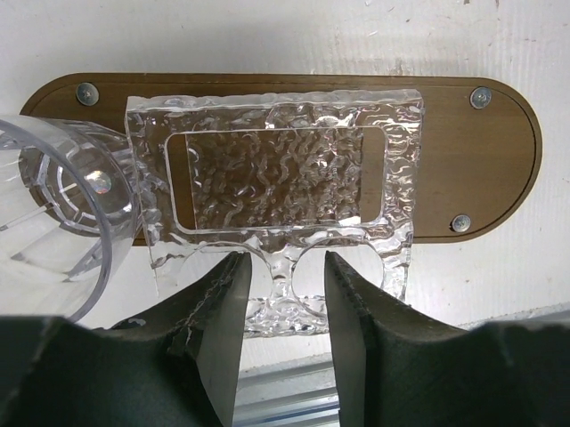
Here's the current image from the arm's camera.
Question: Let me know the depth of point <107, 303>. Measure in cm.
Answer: 25.9 cm.

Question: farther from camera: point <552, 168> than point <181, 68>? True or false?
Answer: True.

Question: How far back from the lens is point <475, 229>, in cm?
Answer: 22.3 cm.

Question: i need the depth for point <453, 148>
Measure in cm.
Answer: 20.5 cm.

